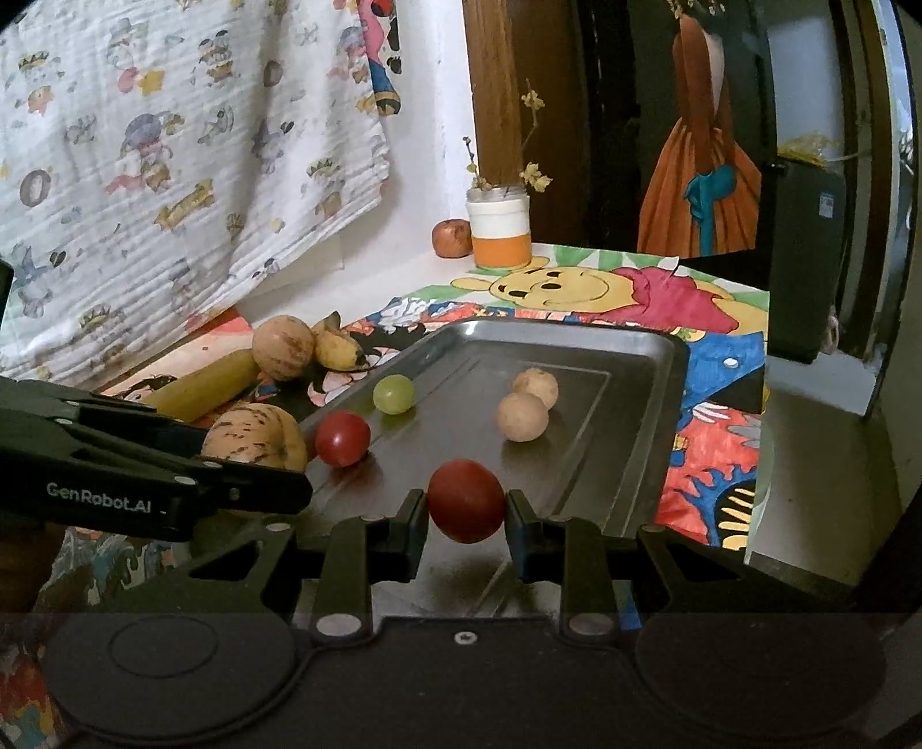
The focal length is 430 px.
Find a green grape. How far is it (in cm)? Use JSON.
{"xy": [395, 393], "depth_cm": 26.7}
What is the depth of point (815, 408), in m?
1.24
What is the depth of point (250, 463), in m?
0.16
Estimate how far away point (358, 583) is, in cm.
6.8
